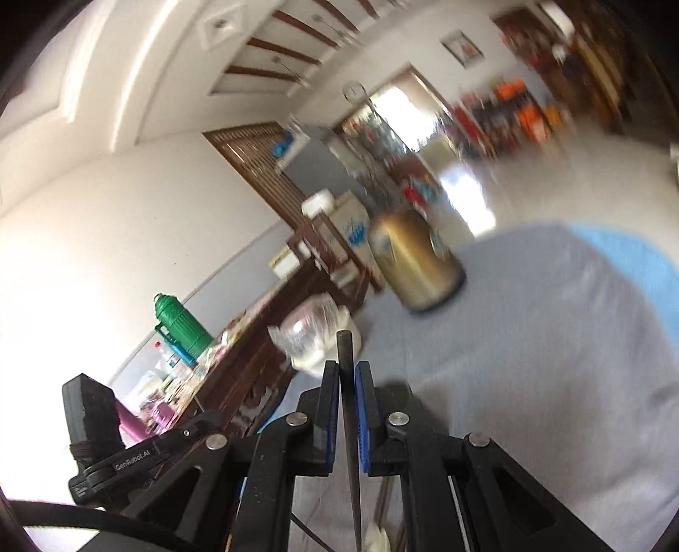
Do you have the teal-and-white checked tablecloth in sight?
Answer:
Nope.
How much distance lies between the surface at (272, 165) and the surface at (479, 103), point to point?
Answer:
2.96 meters.
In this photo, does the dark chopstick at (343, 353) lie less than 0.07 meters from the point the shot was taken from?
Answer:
Nope.
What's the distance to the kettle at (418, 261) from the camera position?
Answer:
0.46 meters.
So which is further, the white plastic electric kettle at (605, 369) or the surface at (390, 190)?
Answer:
White plastic electric kettle not found.
